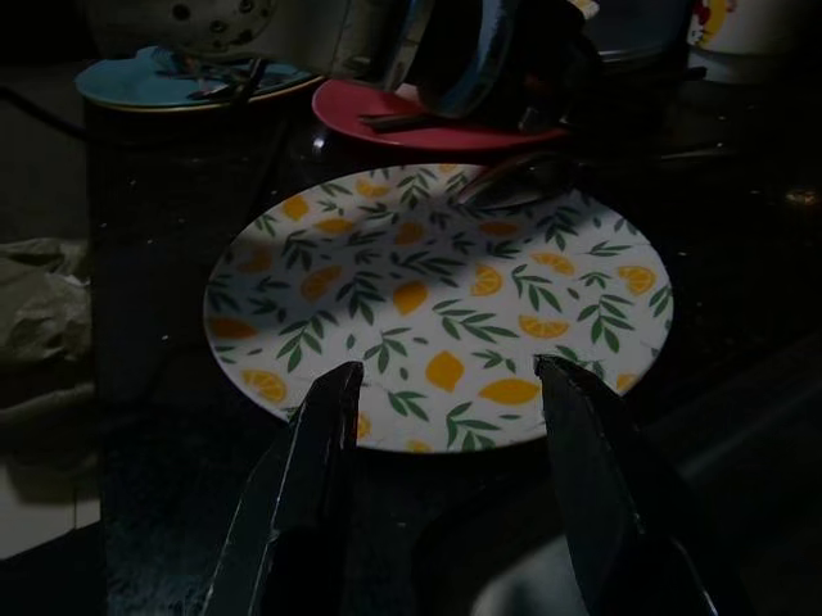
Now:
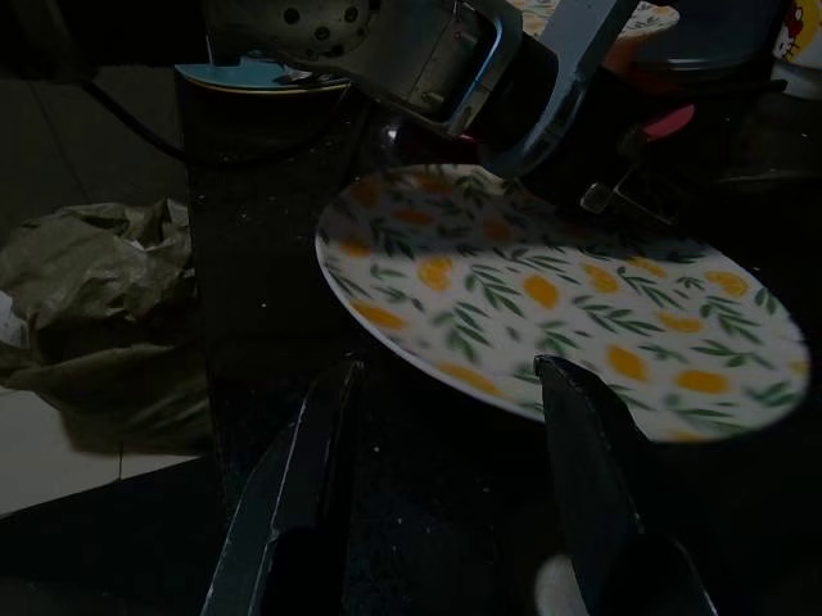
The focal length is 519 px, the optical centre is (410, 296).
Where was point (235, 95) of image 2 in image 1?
[148, 115]
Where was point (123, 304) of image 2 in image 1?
[61, 344]
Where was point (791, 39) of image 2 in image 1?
[702, 26]
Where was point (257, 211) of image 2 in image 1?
[164, 235]
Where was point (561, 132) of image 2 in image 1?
moved
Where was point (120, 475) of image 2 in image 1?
[74, 525]
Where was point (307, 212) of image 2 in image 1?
[219, 232]
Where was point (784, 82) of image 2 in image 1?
[703, 69]
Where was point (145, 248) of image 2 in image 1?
[82, 282]
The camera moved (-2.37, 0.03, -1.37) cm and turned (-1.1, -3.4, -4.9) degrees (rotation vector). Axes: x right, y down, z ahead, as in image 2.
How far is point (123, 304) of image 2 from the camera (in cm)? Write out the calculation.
In image 1: (61, 344)
Lens distortion: small
With the camera's turn undone = (61, 344) rotated by (1.1, 3.4, 4.9) degrees = (102, 305)
Parallax in x = 102 - 123 = -21 px
Pixels from centre = 102 - 410 = -308 px
Depth = (focal length * move right - pixels from centre * move ahead) / parallax = (519 * (-2.37) - (-308) * (-1.37)) / (-21) = (-1230.03 - 421.96) / (-21) = -1651.99 / (-21) = 78.7 cm
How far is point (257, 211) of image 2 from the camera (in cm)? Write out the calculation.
In image 1: (164, 235)
Lens distortion: small
With the camera's turn undone = (164, 235) rotated by (1.1, 3.4, 4.9) degrees = (206, 208)
Parallax in x = 206 - 257 = -51 px
Pixels from centre = 206 - 410 = -204 px
Depth = (focal length * move right - pixels from centre * move ahead) / parallax = (519 * (-2.37) - (-204) * (-1.37)) / (-51) = (-1230.03 - 279.48) / (-51) = -1509.51 / (-51) = 29.6 cm
